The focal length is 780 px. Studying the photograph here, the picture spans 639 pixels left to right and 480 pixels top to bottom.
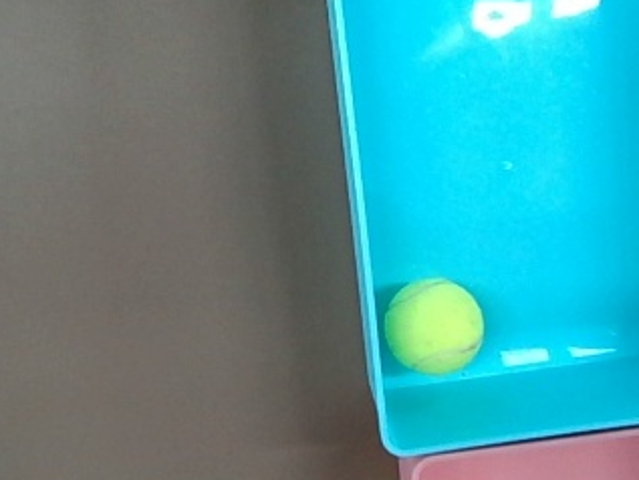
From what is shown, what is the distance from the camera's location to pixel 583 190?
581 mm

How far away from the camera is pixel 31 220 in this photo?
538 millimetres

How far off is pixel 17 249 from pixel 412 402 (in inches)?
11.87

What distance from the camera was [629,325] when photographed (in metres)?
0.596

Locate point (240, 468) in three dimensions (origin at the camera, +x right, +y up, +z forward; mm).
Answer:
(-59, -173, 575)

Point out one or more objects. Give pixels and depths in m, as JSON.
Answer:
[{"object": "tennis ball", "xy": [434, 325], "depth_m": 0.516}]

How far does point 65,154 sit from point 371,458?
1.039 feet

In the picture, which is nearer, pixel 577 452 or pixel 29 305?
pixel 29 305

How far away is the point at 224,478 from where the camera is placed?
0.575 metres

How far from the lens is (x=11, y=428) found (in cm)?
55.2

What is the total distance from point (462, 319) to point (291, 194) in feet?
0.479

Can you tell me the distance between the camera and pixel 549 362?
1.945 feet

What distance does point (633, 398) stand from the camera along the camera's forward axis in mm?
527

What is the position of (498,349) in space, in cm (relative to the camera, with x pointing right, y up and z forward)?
(13.1, -8.2, 58.8)

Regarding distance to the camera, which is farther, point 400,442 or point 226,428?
point 226,428

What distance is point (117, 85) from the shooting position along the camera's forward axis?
53.5cm

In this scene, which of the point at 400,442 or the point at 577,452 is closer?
the point at 400,442

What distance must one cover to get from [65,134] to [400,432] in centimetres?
30.5
